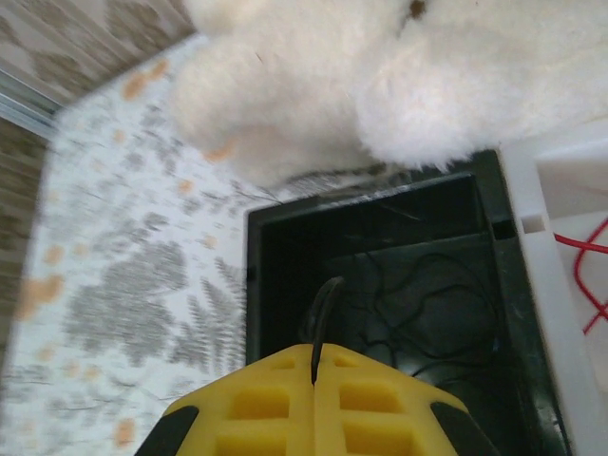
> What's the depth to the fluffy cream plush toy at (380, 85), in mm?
Estimated at 138 mm.
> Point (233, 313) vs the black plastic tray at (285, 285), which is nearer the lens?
Pretty sure it's the black plastic tray at (285, 285).
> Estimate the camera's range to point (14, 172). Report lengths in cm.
Looks like 49.8 cm.
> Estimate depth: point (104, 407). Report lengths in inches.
11.9 in from the camera.
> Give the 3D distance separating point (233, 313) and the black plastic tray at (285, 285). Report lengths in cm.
That's roughly 9.4 cm.
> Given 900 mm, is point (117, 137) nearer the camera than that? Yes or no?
yes
